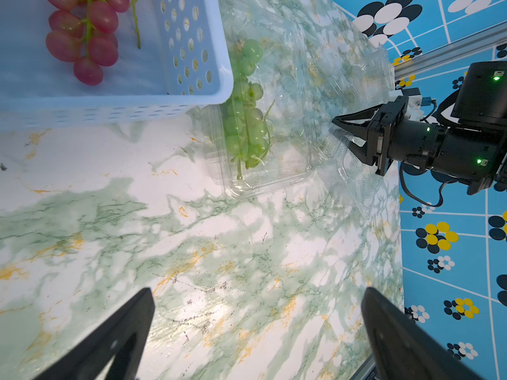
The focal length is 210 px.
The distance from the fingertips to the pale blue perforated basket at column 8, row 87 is 20.6 centimetres.
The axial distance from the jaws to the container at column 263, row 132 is 22.6 centimetres.
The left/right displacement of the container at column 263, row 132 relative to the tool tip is 1.4 centimetres right.
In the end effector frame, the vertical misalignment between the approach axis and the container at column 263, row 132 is 0.9 centimetres up.
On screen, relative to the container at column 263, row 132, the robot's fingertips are lower.
